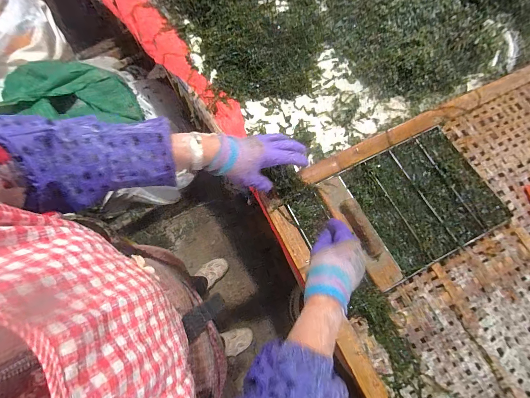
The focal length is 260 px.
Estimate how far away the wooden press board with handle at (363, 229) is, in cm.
46.2
